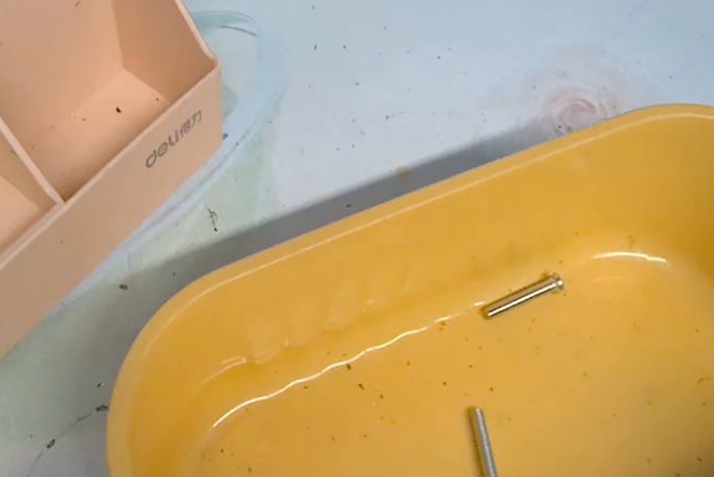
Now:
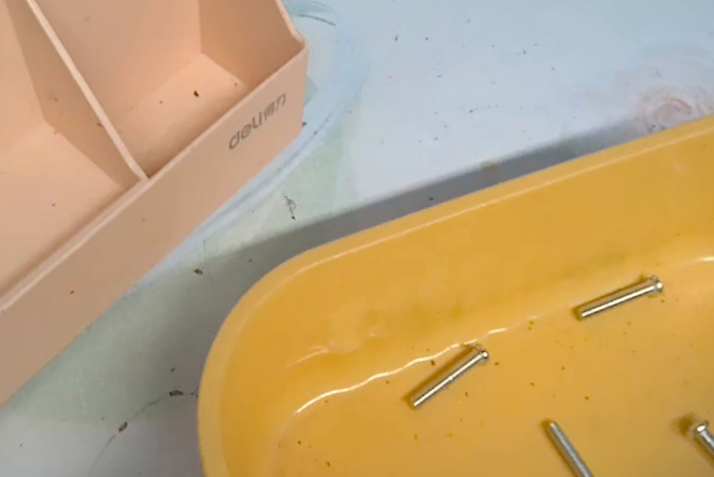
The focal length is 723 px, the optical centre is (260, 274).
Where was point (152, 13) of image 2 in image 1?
[68, 34]
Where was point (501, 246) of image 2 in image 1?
[406, 254]
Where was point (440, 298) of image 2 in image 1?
[353, 305]
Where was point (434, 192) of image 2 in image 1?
[352, 199]
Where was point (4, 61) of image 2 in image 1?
out of view
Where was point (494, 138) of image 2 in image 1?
[409, 143]
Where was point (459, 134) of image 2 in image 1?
[376, 140]
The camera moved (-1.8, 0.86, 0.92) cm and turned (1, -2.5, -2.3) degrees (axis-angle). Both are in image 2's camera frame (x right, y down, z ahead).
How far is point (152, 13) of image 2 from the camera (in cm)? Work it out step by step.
Match in image 1: (68, 34)
Lens distortion: small, but non-square pixels can throw off triangulation
Estimated depth ≈ 28.6 cm
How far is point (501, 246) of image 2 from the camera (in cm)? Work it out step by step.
Match in image 1: (406, 254)
Lens distortion: small
Corrected for the turn = (406, 254) rotated by (-1, 2.5, 2.3) degrees = (440, 273)
Disparity in x = 440 - 501 = -61 px
Pixels from centre = 440 - 260 = 180 px
Depth = (focal length × move right - pixels from centre × move ahead) / disparity = (723 × (-1.8) - 180 × 0.92) / (-61) = (-1301.4 - 165.6) / (-61) = -1467 / (-61) = 24.0 cm
